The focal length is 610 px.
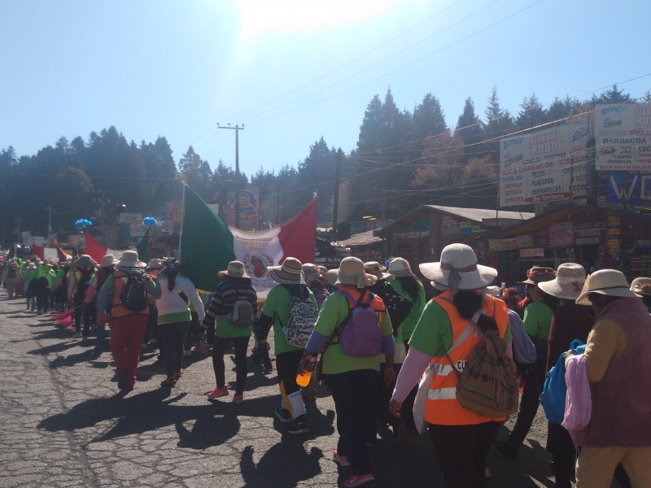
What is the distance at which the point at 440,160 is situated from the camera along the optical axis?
2410 inches

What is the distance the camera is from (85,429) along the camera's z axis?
20.1ft

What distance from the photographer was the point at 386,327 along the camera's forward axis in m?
5.20

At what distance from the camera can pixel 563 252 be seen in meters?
21.2

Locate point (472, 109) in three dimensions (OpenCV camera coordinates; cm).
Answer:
(1857, -1702, 7700)

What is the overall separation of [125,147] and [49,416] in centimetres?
7093

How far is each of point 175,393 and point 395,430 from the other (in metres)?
3.50

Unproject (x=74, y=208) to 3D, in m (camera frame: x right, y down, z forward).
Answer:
(-26.81, -3.78, 65.06)

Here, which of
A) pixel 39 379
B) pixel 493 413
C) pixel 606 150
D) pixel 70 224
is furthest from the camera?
pixel 70 224

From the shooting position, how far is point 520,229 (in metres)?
22.2

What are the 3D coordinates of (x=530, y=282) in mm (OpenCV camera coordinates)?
(1992, 376, 5930)

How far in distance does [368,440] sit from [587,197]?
2046 centimetres

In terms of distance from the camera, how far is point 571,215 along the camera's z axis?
20547 mm

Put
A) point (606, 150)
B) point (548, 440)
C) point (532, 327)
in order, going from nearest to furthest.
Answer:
point (548, 440), point (532, 327), point (606, 150)

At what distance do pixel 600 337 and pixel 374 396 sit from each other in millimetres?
2544

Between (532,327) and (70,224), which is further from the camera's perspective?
(70,224)

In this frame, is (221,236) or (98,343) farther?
(98,343)

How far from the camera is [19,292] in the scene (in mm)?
29047

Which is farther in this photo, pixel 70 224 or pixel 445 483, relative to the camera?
pixel 70 224

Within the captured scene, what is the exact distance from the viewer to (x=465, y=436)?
3434mm

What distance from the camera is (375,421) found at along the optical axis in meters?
5.89

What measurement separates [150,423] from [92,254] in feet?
35.8

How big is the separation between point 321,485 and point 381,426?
202 cm
